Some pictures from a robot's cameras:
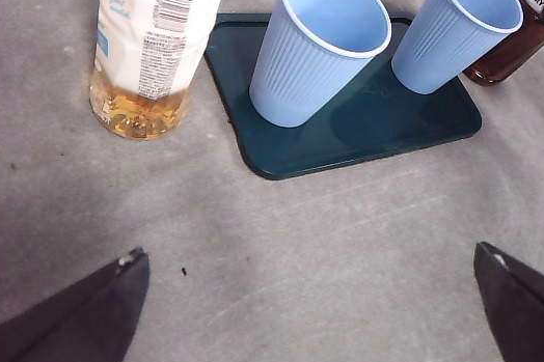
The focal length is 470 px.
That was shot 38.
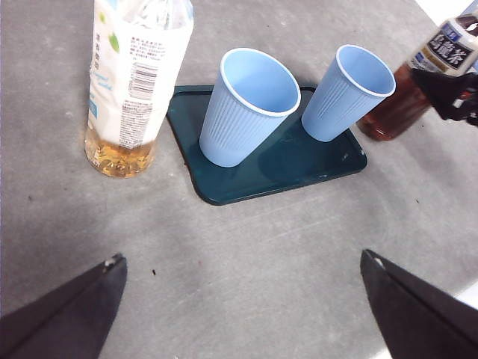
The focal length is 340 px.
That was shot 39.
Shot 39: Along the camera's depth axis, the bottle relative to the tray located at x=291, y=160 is closer.
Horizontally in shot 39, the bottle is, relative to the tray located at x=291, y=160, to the left.
